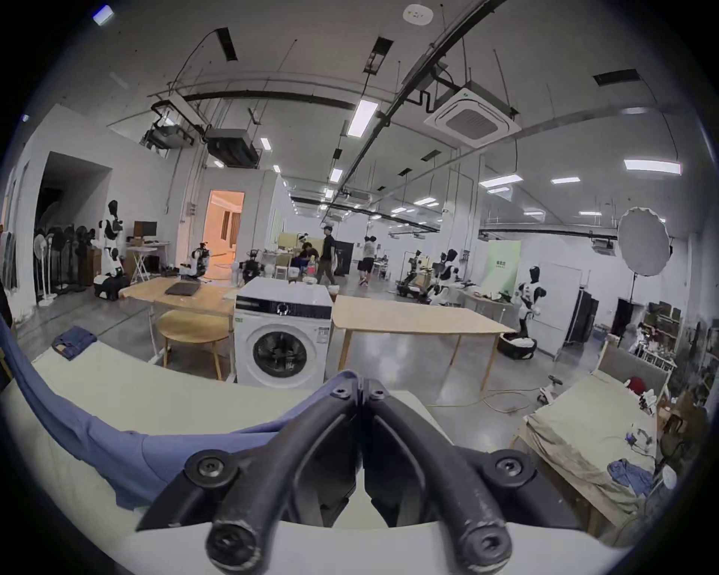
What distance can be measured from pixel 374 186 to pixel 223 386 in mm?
8780

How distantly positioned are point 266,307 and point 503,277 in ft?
15.250

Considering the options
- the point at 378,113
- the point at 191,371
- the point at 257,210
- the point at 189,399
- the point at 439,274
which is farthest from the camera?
the point at 257,210

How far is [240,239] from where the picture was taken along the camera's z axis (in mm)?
5284

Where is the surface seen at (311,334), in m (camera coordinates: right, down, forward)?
(-0.283, 0.282, 1.230)

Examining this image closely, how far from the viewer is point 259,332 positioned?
3.788 ft

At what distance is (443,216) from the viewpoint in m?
6.372

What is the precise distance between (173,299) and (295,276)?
92.0 cm

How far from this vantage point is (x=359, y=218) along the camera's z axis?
7.066 meters

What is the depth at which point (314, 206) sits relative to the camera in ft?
24.057

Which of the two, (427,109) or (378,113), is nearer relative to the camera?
(427,109)

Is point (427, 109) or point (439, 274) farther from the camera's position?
point (439, 274)

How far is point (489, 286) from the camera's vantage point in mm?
4320

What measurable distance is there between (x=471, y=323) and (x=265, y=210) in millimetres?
5675

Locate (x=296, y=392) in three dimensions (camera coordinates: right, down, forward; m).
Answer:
(-0.266, 0.445, 0.807)

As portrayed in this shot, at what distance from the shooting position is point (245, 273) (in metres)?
2.346

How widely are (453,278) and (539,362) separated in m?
2.295

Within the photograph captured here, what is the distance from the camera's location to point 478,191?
5710 millimetres

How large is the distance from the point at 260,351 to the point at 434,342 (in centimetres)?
278.9

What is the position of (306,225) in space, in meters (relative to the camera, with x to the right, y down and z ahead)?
(-1.929, -2.270, 7.428)

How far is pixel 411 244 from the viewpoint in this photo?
710.2 centimetres

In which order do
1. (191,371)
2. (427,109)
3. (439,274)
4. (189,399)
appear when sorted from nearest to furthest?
(189,399)
(191,371)
(427,109)
(439,274)
